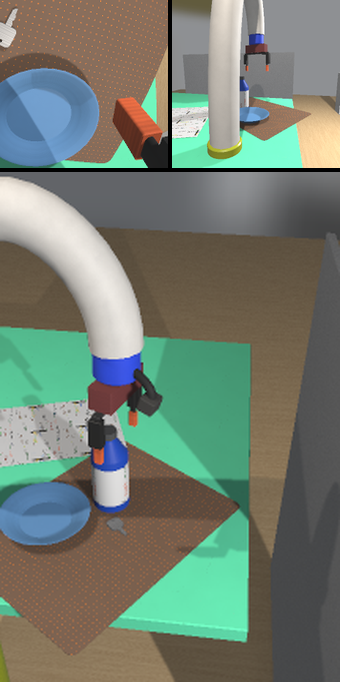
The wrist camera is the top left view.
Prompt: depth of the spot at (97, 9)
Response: 11 in

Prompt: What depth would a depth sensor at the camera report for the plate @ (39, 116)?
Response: 12 in

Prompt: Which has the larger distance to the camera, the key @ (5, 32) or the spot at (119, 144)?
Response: the spot at (119, 144)

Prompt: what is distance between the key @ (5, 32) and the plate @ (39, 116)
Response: 5 in

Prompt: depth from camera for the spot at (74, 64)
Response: 12 in

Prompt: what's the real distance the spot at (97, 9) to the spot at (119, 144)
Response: 9 in

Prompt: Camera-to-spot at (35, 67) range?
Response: 11 in

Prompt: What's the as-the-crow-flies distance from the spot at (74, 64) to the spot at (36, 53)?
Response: 2 in

